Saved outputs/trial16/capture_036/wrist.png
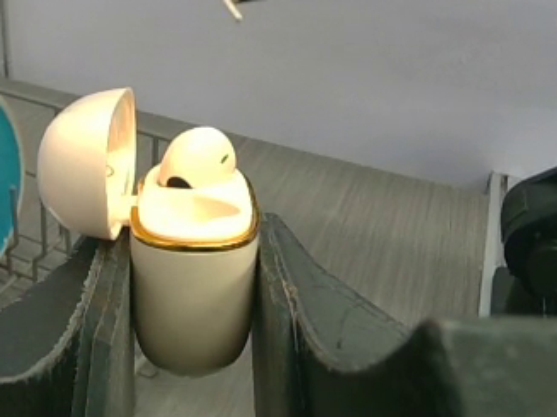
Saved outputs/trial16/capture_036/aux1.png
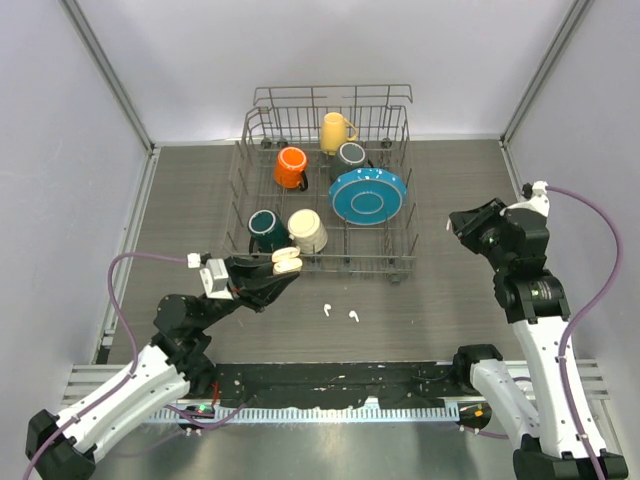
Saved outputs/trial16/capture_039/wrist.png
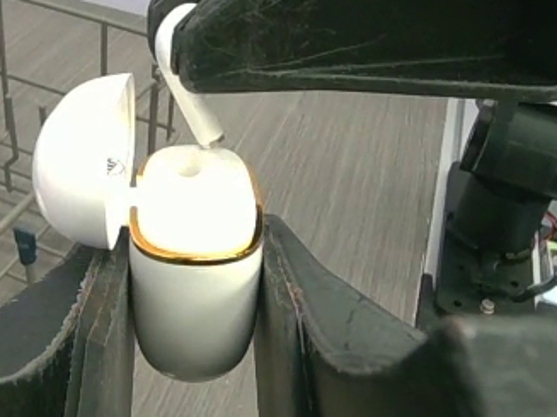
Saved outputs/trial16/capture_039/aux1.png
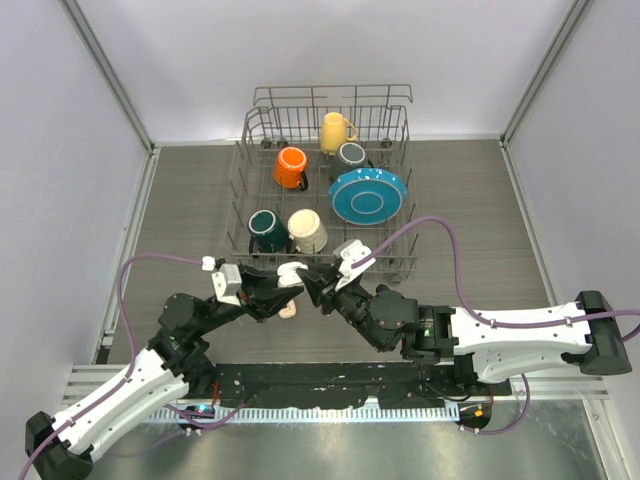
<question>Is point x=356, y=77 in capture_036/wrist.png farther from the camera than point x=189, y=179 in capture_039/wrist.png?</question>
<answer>yes</answer>
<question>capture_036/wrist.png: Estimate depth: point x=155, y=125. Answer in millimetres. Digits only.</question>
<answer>876</answer>
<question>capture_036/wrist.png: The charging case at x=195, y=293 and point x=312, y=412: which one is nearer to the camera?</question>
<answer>point x=312, y=412</answer>
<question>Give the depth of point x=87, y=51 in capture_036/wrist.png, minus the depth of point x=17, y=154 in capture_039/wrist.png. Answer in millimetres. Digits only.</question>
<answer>372</answer>
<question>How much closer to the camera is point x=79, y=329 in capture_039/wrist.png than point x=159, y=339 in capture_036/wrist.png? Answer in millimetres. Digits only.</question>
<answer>36</answer>
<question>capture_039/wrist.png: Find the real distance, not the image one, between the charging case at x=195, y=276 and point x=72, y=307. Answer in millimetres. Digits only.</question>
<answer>23</answer>
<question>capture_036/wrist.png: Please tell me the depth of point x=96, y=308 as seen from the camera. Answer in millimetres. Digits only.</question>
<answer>91</answer>
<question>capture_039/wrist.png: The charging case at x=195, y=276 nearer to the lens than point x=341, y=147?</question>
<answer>yes</answer>
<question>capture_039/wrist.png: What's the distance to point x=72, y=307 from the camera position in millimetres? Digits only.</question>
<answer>89</answer>
